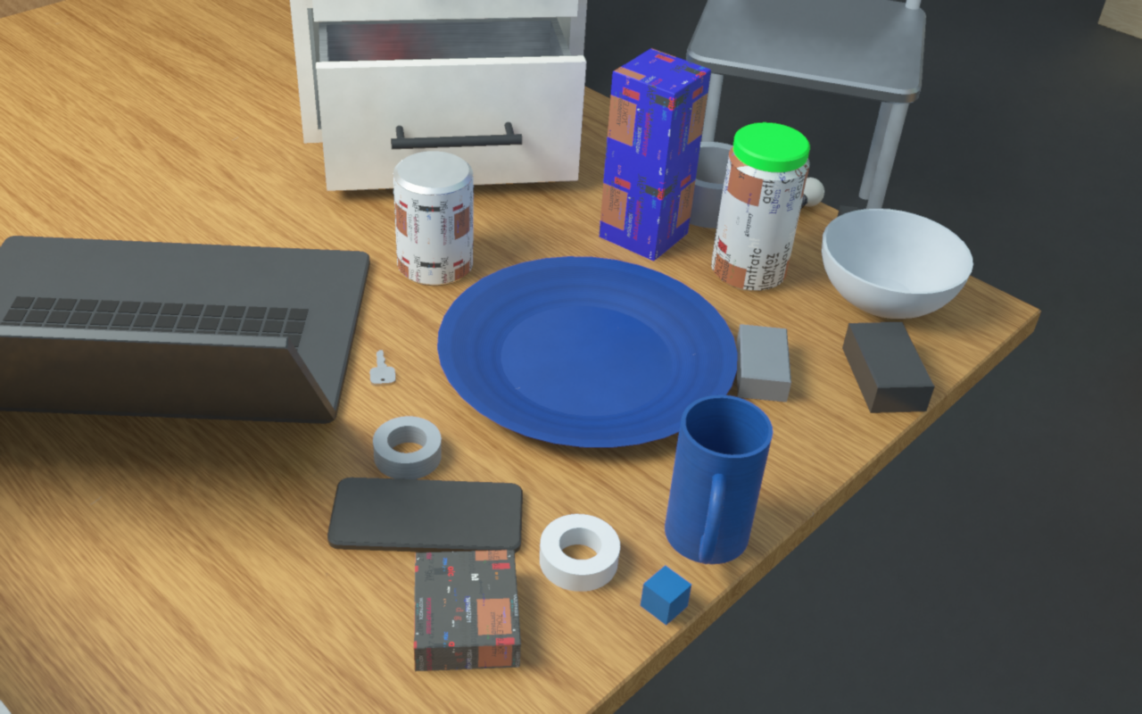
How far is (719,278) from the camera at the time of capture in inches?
46.34

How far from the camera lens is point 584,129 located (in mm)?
1403

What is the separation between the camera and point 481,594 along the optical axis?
832 mm

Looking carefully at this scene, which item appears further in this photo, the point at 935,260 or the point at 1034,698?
the point at 1034,698

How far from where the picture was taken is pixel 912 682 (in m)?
1.73

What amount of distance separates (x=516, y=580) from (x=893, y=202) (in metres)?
2.12

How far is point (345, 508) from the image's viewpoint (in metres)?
0.91

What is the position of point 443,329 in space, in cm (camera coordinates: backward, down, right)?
(-106.6, -2.4, -11.4)

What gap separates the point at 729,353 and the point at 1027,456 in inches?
49.53

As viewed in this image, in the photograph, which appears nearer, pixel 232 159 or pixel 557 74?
pixel 557 74

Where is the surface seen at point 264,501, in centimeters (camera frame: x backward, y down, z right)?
(-92.5, 11.2, -23.8)

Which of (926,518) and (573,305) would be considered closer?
(573,305)

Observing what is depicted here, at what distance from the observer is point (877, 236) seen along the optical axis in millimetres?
1205

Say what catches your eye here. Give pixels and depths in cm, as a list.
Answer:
- key [382, 372]: 104.4 cm

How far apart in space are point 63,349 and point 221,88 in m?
0.71

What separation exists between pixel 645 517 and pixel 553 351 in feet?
0.68

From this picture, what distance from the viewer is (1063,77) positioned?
3311 millimetres

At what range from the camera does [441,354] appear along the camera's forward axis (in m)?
1.04
